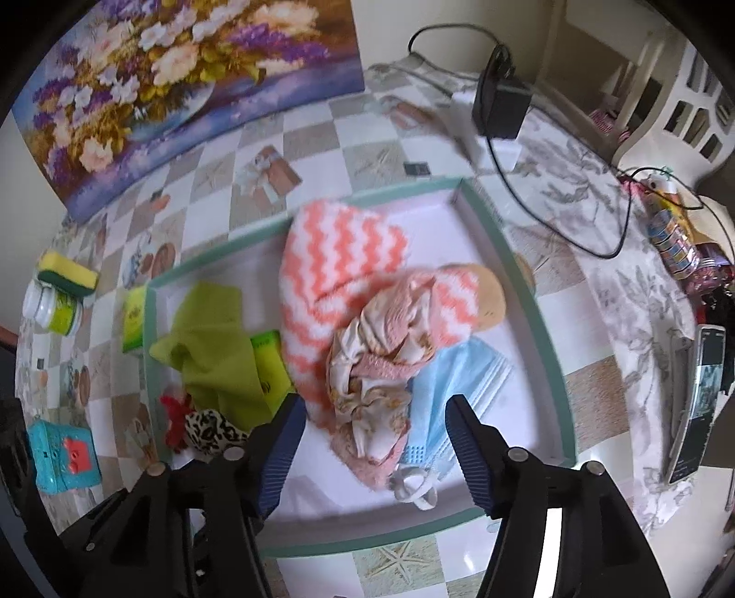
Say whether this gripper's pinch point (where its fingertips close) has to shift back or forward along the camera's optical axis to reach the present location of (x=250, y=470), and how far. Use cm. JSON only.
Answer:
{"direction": "back", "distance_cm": 5.9}

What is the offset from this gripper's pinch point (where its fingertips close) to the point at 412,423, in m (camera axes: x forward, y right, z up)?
(0.019, 0.021, -0.019)

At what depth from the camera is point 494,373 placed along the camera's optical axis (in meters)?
0.161

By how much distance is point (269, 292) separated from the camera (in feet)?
0.693

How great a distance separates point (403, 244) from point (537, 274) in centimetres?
12.2

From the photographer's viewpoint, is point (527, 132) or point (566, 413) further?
point (527, 132)

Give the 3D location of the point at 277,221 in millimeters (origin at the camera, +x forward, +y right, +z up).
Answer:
(198, -73, 78)

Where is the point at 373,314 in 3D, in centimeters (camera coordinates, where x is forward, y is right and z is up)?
(14.1, 0.1, 0.5)

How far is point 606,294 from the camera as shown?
194 millimetres

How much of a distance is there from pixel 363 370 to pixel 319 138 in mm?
265

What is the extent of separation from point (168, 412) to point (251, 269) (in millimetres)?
136

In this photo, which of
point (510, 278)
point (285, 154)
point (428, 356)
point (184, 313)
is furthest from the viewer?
point (285, 154)

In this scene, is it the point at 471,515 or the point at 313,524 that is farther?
the point at 313,524

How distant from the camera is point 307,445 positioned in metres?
0.179

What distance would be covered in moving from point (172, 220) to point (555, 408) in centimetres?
41.2

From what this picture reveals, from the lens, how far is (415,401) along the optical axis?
153 millimetres

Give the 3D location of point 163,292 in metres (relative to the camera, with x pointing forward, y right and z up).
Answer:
(0.211, -0.196, 0.030)

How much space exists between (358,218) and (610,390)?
23.6cm

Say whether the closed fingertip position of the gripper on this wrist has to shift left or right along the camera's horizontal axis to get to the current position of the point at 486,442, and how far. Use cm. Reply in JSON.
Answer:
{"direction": "right", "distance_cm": 3.5}

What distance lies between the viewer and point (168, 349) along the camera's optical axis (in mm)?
175

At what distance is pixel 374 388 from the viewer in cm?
13.8

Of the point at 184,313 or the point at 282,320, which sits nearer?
the point at 282,320

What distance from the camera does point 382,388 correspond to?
0.138 meters

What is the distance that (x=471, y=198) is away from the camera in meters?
0.199

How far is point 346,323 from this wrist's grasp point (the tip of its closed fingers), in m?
0.053

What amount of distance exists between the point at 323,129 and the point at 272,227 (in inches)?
6.58

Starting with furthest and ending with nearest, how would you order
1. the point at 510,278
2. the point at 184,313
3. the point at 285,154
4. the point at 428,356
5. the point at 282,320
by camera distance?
the point at 285,154, the point at 184,313, the point at 510,278, the point at 282,320, the point at 428,356
